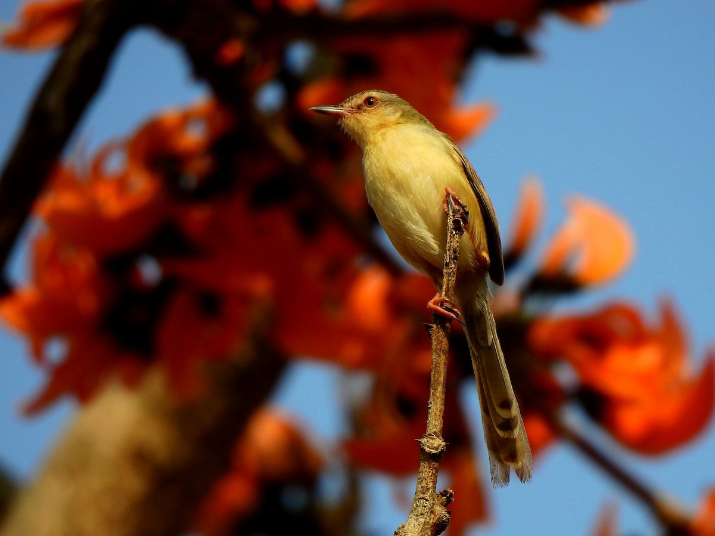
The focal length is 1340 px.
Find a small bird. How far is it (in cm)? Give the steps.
Location: (422, 244)
Opposite edges: (376, 89), (530, 479)
Apparent span = √((530 − 376)² + (479 − 89)²) = 419 px
Physical span ≈ 12.7 cm
Distance = focal length × physical span / apparent span = 1340 × 12.7 / 419 = 40.6 cm
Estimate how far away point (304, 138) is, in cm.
57.6
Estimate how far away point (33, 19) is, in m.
0.518
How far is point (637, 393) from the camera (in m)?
0.568
